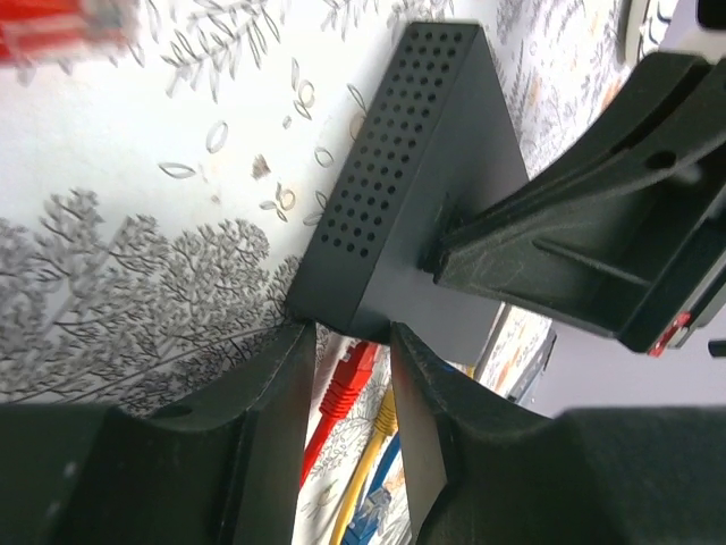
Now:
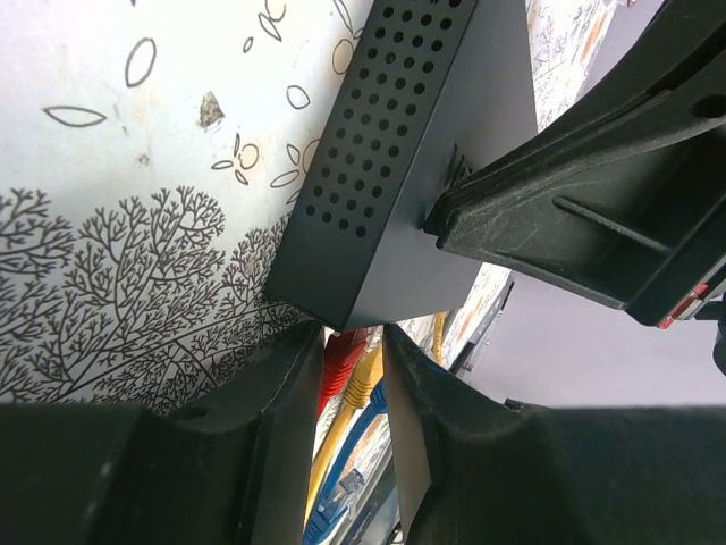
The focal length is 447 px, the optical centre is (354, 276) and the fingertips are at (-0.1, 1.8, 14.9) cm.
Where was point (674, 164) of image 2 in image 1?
[644, 209]
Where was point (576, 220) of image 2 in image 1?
[558, 259]
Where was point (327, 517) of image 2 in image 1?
[357, 533]
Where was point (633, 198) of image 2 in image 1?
[611, 239]
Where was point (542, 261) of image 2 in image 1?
[533, 296]
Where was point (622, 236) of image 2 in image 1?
[602, 272]
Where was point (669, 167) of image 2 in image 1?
[640, 212]
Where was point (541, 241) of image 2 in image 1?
[528, 277]
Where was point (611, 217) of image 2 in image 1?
[592, 256]
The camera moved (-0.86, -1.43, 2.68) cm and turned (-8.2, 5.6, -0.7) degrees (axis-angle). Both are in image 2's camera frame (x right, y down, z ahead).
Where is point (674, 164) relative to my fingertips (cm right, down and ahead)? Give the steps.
Match in image 1: (644, 209)
Lens distortion: small
With the camera's turn undone = (644, 209) rotated by (8.2, -5.6, 0.7) degrees = (594, 151)
Disparity in x = 594 - 674 = -80 px
Pixels from centre = 594 - 354 = 240 px
Depth = (focal length * move right - pixels from centre * move ahead) / disparity = (447 * (-0.86) - 240 * 2.68) / (-80) = (-384.42 - 643.2) / (-80) = -1027.62 / (-80) = 12.8 cm
Right of the camera ~ 9.3 cm
Down from the camera ~ -3.3 cm
From the fingertips = (right, down, depth) - fingertips = (9.3, -3.3, 12.8) - (-0.1, 1.8, 14.9) = (9.4, -5.1, -2.1) cm
Is that point where the fingertips would close? no
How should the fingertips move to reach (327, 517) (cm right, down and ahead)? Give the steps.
Match in image 1: (357, 533)
Lens distortion: small
With the camera's turn undone = (357, 533) rotated by (8.2, -5.6, 0.7) degrees = (312, 454)
Disparity in y = 454 - 517 = -63 px
Pixels from centre = 454 - 276 = 178 px
Depth = (focal length * move down - pixels from centre * move ahead) / disparity = (447 * (-1.43) - 178 * 2.68) / (-63) = (-639.21 - 477.04) / (-63) = -1116.25 / (-63) = 17.7 cm
Right of the camera = (x - centre x) * depth / focal length = (327 - 354) * 17.7 / 447 = -1.1 cm
Down from the camera = (y - centre y) * depth / focal length = (517 - 276) * 17.7 / 447 = 9.5 cm
From the fingertips = (right, down, depth) - fingertips = (-1.1, 9.5, 17.7) - (-0.1, 1.8, 14.9) = (-1.0, 7.7, 2.8) cm
Is that point where the fingertips would close? no
